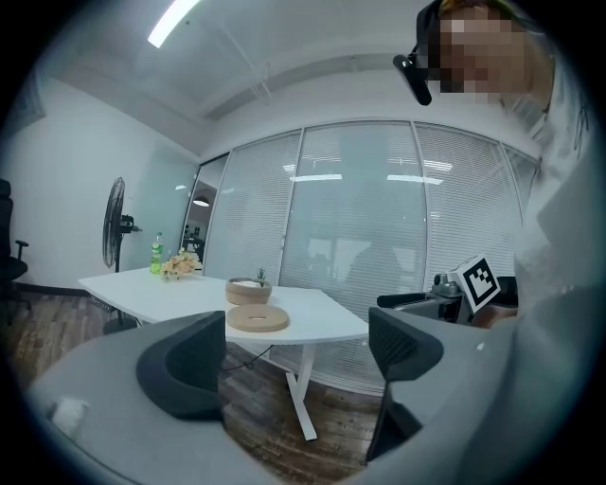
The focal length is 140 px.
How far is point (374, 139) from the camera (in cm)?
103.0
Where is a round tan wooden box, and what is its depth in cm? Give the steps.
Position in the image: (248, 291)
Edges: (225, 291), (271, 291)
Span in the image = 271 - 225 = 46 px
Physical span ≈ 19.6 cm
Distance = focal length · physical span / span in the image = 140 · 19.6 / 46 = 59.7 cm
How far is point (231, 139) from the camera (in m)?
1.767
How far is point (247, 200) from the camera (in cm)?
145.3
